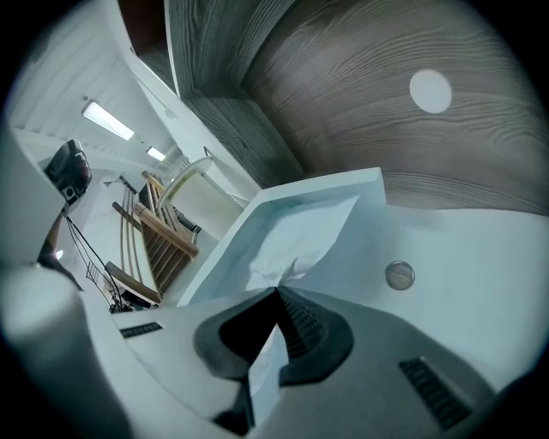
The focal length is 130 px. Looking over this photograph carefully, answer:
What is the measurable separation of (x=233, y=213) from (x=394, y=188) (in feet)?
3.119

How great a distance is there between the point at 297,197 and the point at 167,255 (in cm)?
302.9

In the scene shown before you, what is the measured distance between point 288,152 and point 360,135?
0.182 m

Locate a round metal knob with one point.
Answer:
(398, 276)

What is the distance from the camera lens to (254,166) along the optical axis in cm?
28.1

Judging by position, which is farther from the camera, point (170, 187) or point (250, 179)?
point (170, 187)

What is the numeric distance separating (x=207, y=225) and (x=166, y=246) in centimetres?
234.0

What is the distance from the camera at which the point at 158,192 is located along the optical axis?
2440 mm

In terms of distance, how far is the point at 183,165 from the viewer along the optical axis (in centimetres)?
402.5

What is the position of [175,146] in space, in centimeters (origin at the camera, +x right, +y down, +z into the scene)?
(-308.3, -230.8, 299.9)

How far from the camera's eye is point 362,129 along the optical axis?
14.9cm

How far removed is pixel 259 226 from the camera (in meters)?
0.226

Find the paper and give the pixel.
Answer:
[299,241]

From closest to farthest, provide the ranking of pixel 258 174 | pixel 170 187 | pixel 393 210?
pixel 393 210, pixel 258 174, pixel 170 187

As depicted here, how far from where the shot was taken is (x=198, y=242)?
2398 mm

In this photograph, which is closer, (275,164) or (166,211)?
(275,164)

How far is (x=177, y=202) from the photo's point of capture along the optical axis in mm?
700

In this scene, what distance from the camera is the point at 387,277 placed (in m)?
0.094

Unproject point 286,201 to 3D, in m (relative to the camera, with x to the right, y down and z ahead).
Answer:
(0.015, -0.031, 0.187)
